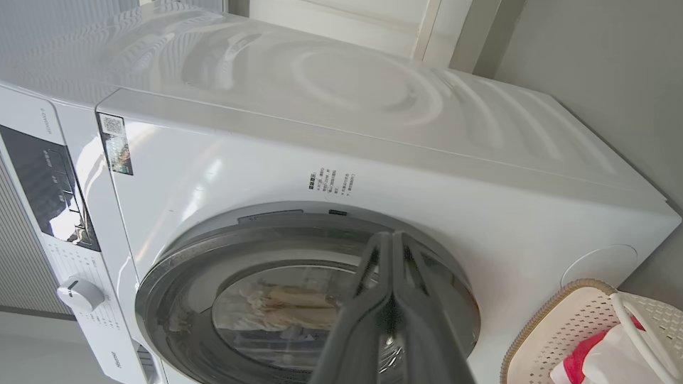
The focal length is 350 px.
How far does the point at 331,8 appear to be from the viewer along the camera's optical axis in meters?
1.065

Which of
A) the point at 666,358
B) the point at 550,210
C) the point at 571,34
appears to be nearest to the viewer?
the point at 666,358

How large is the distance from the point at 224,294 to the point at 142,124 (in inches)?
9.86

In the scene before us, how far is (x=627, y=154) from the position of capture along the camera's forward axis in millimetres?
527

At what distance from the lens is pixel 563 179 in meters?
0.386

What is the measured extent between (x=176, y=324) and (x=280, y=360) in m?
0.214

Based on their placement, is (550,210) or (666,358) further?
(550,210)

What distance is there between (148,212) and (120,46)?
0.718 feet

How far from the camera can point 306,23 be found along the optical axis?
3.640ft

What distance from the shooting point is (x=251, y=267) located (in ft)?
1.454

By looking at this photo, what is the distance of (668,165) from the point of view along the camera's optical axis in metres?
0.451

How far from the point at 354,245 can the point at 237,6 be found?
3.317 feet

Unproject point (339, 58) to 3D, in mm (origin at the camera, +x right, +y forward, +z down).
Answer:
(-3, 570, -218)

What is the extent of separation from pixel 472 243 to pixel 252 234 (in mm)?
258

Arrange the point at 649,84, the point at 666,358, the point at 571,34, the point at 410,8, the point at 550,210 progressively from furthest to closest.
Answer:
the point at 410,8 → the point at 571,34 → the point at 649,84 → the point at 550,210 → the point at 666,358

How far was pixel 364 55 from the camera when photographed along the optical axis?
2.009 ft

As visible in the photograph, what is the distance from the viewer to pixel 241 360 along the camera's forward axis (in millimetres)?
604

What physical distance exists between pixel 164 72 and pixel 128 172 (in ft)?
0.413

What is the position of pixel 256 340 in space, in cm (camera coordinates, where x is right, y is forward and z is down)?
(-13.8, 59.3, 24.5)

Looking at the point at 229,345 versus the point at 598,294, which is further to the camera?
the point at 229,345

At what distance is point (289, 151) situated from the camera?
0.360 meters

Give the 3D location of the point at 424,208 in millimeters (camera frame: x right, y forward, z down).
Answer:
(94, 390, 19)

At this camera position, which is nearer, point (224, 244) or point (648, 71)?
point (224, 244)
